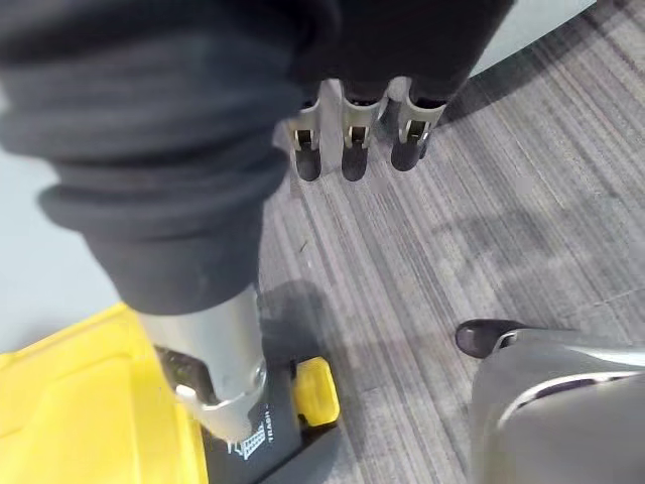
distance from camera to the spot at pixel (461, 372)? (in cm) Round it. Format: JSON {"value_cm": 54}
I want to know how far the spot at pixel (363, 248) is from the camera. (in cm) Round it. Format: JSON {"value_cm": 68}
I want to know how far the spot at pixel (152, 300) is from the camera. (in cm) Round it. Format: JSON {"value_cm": 6}
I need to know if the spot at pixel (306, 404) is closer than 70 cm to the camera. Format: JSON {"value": true}
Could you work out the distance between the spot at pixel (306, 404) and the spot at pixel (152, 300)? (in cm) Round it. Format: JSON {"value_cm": 58}
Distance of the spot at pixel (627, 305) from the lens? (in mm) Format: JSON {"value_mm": 468}
